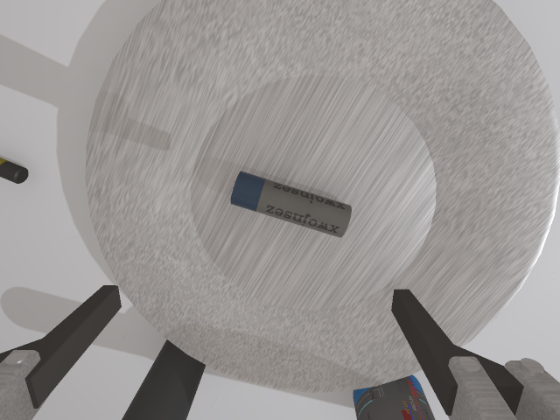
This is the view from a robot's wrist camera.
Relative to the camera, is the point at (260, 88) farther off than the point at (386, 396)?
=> no
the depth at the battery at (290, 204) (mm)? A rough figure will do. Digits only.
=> 184
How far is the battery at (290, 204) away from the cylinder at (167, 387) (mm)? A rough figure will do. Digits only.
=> 138
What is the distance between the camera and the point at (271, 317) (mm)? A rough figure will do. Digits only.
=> 231
